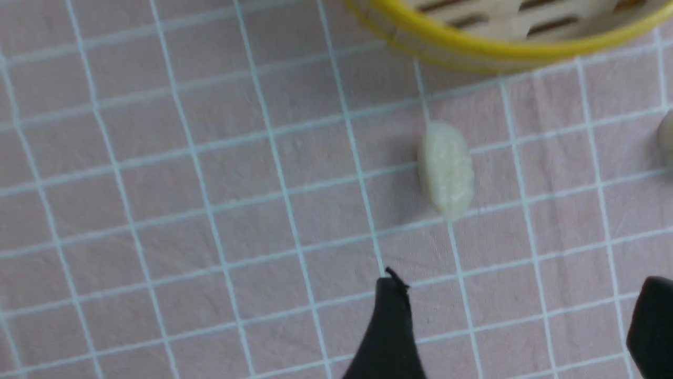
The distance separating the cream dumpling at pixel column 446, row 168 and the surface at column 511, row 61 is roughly seventy-nine millimetres.
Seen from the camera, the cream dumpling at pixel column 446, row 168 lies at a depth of two hundred ninety millimetres.
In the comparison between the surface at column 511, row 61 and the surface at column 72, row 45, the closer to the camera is the surface at column 511, row 61.
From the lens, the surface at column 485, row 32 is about two hundred sixty-five millimetres away.
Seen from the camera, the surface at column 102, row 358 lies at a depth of three hundred five millimetres.
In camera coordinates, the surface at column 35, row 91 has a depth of two hundred eighty-eight millimetres.
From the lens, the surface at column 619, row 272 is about three hundred eleven millimetres away.
